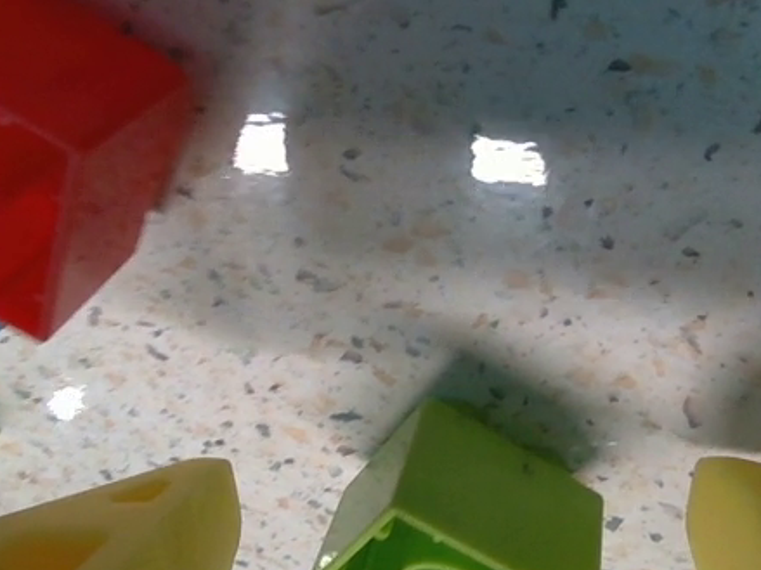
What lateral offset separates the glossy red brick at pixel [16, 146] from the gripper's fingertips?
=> 4.7cm left
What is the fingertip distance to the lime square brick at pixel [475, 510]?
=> 0.4cm
